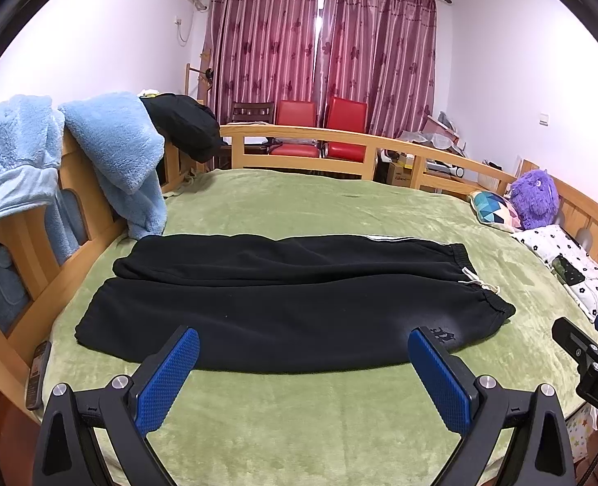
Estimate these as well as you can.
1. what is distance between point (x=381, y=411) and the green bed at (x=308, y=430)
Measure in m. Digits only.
0.109
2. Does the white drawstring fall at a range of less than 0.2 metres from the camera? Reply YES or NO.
NO
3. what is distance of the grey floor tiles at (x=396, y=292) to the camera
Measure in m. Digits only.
can't see any grey floor tiles
